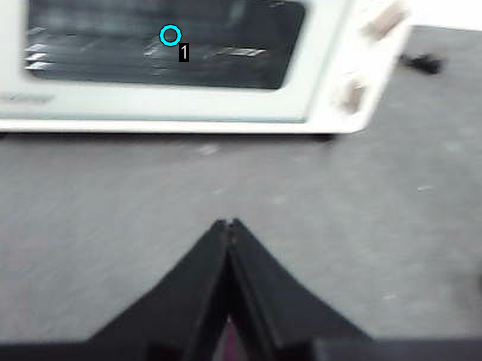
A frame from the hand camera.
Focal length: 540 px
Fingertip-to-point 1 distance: 327 millimetres.
